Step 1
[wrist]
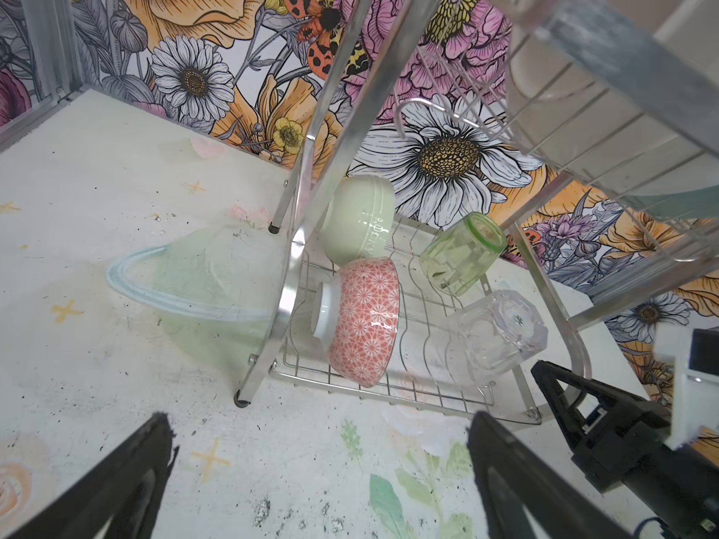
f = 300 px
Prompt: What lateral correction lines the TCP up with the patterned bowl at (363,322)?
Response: Compared with the fingertips, the patterned bowl at (363,322) sits off to the side by 35 millimeters right.

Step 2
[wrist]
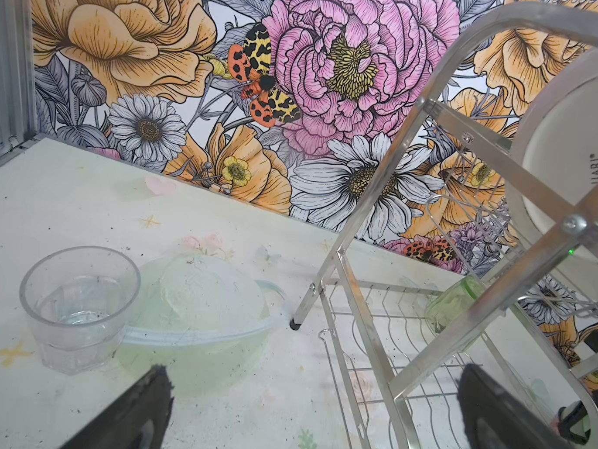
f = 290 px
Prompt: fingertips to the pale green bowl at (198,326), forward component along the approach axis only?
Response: The forward offset of the pale green bowl at (198,326) from the gripper's fingertips along the approach axis is 214 millimeters.

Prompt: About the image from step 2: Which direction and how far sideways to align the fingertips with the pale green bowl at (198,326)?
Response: I need to move sideways to line up with the pale green bowl at (198,326), and the move is 145 millimeters left.

